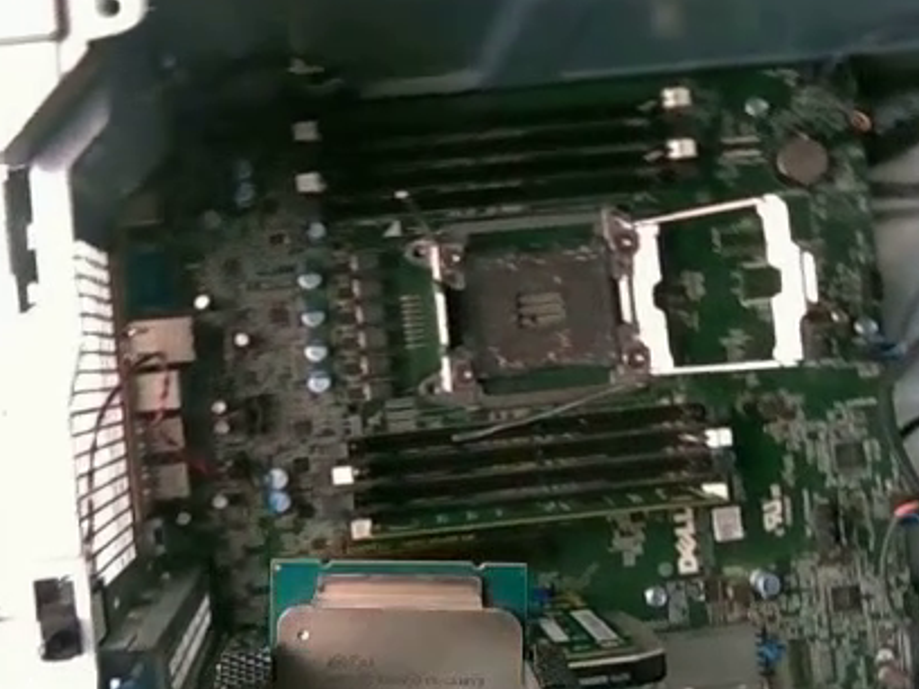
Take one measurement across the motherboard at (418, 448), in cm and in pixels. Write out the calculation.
True span ≈ 29.7 cm
Edge pixels: (149, 464), (880, 422)
Span in the image = √((880 − 149)² + (464 − 422)²) = 732 px
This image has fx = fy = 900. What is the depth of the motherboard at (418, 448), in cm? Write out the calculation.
Depth = focal length × true span ÷ span in the image = 900 × 29.7 ÷ 732 = 36.5 cm
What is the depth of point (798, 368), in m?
0.365
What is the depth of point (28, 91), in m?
0.215
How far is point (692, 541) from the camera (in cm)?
36.2
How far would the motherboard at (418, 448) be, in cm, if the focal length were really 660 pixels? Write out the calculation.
Depth = focal length × true span ÷ span in the image = 660 × 29.7 ÷ 732 = 26.8 cm
